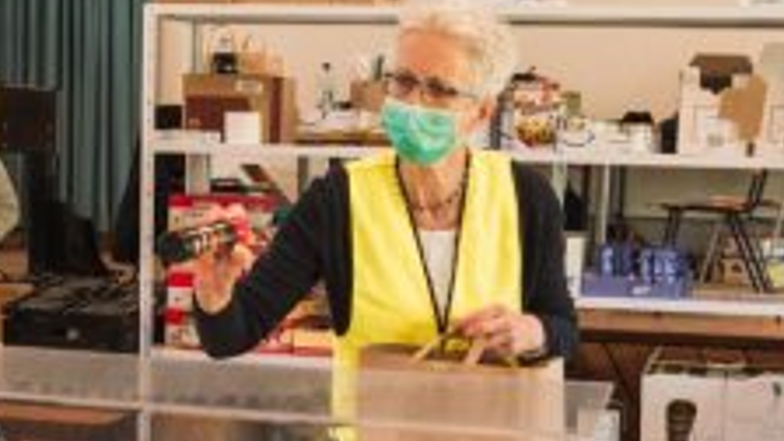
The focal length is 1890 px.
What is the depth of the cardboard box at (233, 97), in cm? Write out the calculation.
Edges: (182, 106), (296, 107)
True span: about 32.4 cm
Apparent span = sqrt((296 - 182)^2 + (107 - 106)^2) = 114 px
Depth = focal length * true span / apparent span = 1890 * 32.4 / 114 = 537.2 cm
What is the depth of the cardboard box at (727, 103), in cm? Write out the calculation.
Edges: (721, 52), (721, 155)
True span: about 27.3 cm
Apparent span = 155 - 52 = 103 px
Depth = focal length * true span / apparent span = 1890 * 27.3 / 103 = 500.9 cm
